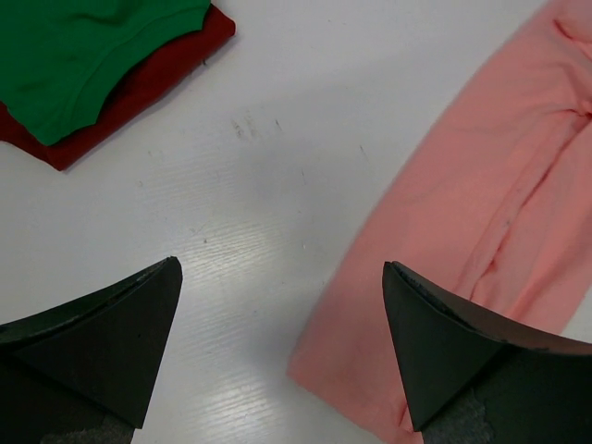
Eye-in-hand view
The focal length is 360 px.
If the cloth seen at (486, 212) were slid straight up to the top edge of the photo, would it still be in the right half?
yes
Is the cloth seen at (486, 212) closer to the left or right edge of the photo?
right
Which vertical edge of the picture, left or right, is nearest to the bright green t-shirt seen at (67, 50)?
left
